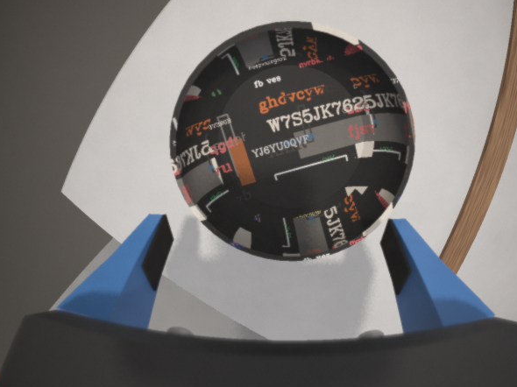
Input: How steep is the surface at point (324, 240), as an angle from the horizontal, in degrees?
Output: about 80 deg
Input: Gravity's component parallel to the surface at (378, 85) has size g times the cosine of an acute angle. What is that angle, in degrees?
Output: about 20 deg
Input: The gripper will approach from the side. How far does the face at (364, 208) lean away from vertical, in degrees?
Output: about 20 deg
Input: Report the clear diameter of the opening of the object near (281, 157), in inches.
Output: about 4 in
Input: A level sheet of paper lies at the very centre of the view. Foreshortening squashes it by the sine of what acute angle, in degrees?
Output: about 69 deg
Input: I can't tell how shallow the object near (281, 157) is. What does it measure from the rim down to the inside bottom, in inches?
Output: about 1 in
